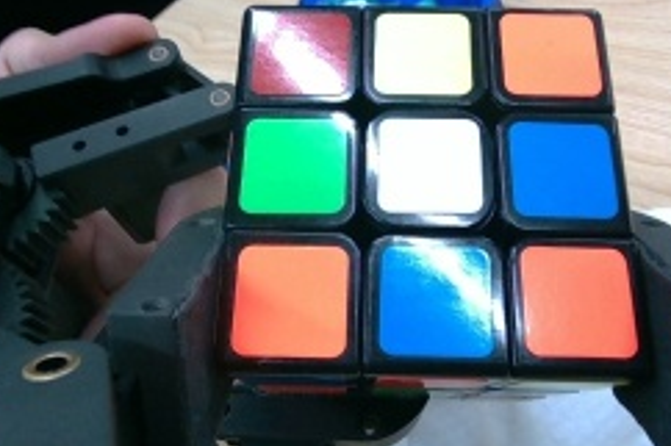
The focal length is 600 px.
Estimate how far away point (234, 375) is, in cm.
7.9
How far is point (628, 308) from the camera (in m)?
0.081
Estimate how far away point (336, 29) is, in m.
0.094
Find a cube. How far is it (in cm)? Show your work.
Pixel: (428, 192)
Edges: (232, 199), (629, 203)
Size in pixels = √((629 − 232)² + (203 − 199)²) = 397 px
Real size ≈ 5.6 cm
Depth = focal length × real size / size in pixels = 600 × 5.6 / 397 = 8.5 cm
